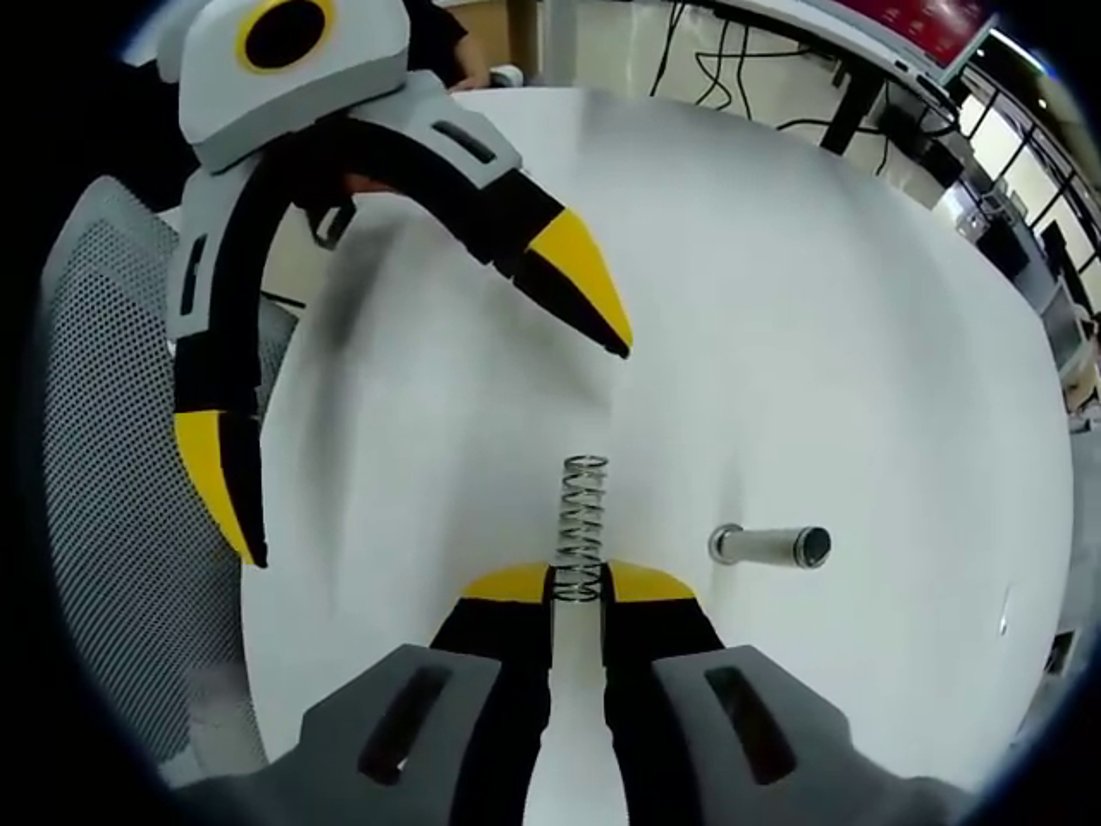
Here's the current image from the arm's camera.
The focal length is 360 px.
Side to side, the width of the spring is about 1.5 cm.
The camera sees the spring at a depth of 12.5 cm.
